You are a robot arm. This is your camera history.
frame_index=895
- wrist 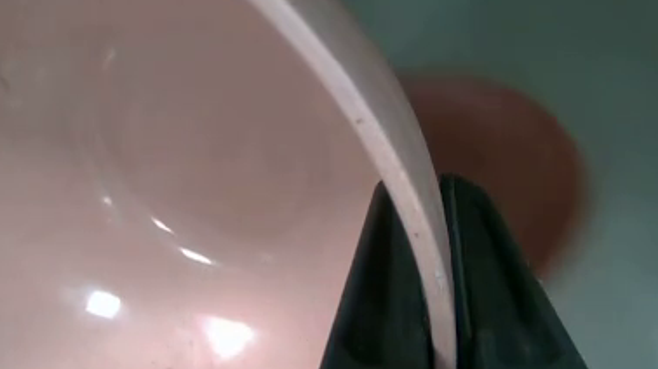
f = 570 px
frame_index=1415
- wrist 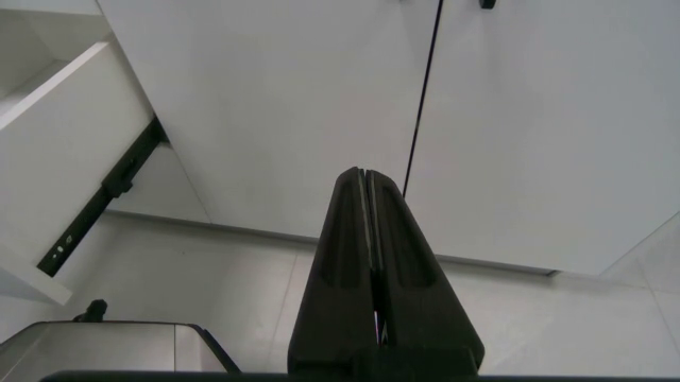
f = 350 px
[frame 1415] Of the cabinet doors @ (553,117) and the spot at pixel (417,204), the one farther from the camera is the spot at pixel (417,204).
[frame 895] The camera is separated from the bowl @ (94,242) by 6.8 in.
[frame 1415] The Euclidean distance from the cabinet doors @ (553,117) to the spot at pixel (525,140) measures 1.8 in.
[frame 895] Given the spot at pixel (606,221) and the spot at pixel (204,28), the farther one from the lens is the spot at pixel (606,221).
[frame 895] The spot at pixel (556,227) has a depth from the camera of 9.6 in.
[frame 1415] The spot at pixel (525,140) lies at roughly 18.4 in from the camera.
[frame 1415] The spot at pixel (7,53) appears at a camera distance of 18.4 in.
